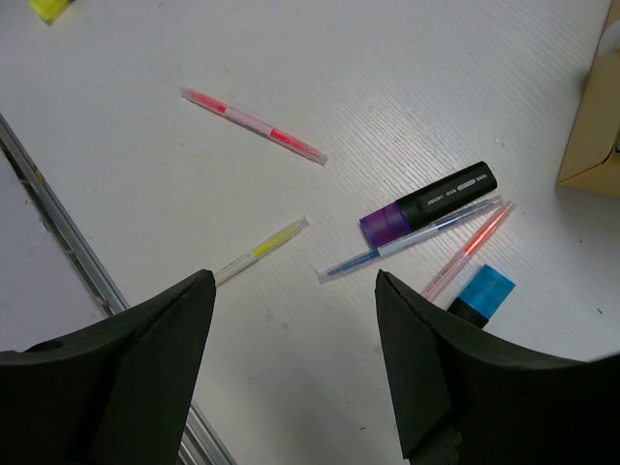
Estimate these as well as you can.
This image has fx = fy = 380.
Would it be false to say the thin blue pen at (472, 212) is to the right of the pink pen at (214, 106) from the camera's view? no
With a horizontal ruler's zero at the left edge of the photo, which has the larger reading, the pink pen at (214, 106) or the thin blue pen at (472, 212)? the thin blue pen
